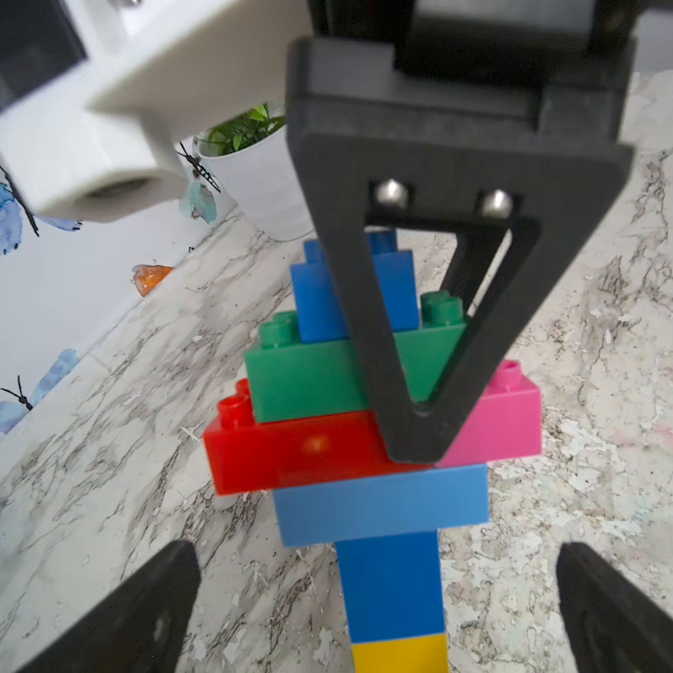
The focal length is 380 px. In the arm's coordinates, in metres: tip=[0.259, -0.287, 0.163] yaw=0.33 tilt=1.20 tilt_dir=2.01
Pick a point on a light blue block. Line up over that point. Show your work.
Light blue block: pixel (382, 512)
Where the gripper would land: (408, 589)
Error right in the picture: about 0.001 m
Error up in the picture: about 0.012 m
Picture right, in the arm's axes = (cos(yaw), sin(yaw)) = (cos(0.33), sin(0.33)) = (0.946, 0.324)
Picture up, in the arm's axes = (-sin(yaw), cos(yaw)) = (-0.324, 0.946)
Move = error right * picture right + error up * picture up = 0.001 * (0.946, 0.324) + 0.012 * (-0.324, 0.946) = (-0.003, 0.012) m
Target = tip + move = (0.259, -0.287) + (-0.003, 0.012) = (0.256, -0.275) m
Length of the move = sqrt((-0.003)^2 + 0.012^2) = 0.012 m
Lined up before the move (within 0.02 m)? 0.012 < 0.02, so yes
